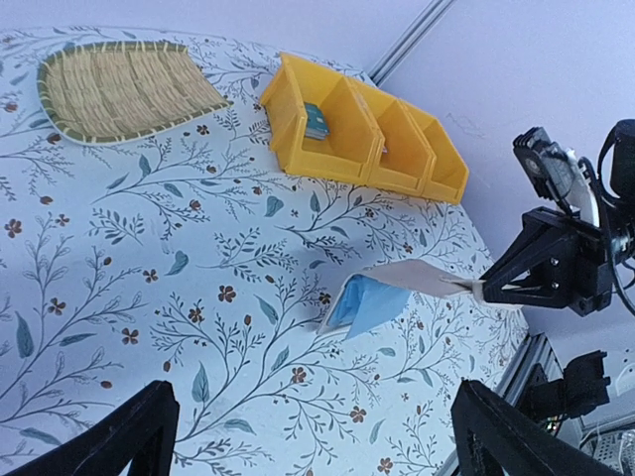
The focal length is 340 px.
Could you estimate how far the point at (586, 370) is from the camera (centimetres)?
About 36.6cm.

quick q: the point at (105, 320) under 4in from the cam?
No.

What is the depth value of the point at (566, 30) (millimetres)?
I'd say 455mm.

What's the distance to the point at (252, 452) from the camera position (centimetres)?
22.4cm from the camera.

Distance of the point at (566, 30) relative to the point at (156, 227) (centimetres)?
Around 77.1cm, point to point.

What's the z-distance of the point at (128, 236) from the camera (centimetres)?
I'd estimate 26.1cm.

